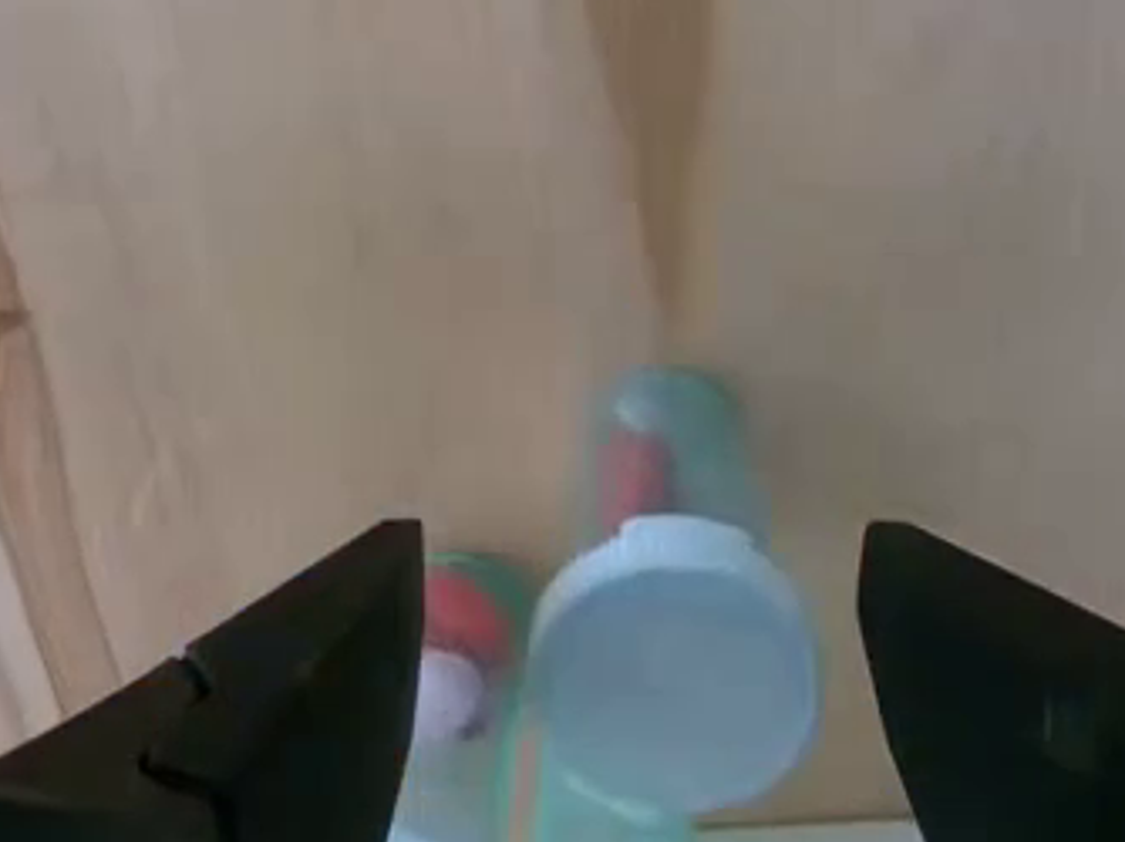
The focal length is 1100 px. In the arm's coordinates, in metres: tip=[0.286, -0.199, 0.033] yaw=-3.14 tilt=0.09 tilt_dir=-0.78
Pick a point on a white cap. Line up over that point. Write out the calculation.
White cap: pixel (671, 651)
Going straight down, the gripper lands at: (664, 576)
Offset right in the picture ≈ 0.000 m
Offset up in the picture ≈ -0.004 m
Picture right, in the arm's axes = (cos(yaw), sin(yaw)) = (cos(-3.14), sin(-3.14)) = (-1.000, -0.002)
Picture up, in the arm's axes = (-sin(yaw), cos(yaw)) = (0.002, -1.000)
Move = offset right × picture right + offset up × picture up = 0.000 × (-1.000, -0.002) + (-0.004) × (0.002, -1.000) = (0.000, 0.004) m
New position = tip + move = (0.286, -0.199) + (0.000, 0.004) = (0.286, -0.195) m
Distance to move = √(0.000² + 0.004²) = 0.004 m
Lined up before moving (within 0.02 m)? 0.004 < 0.02, so yes
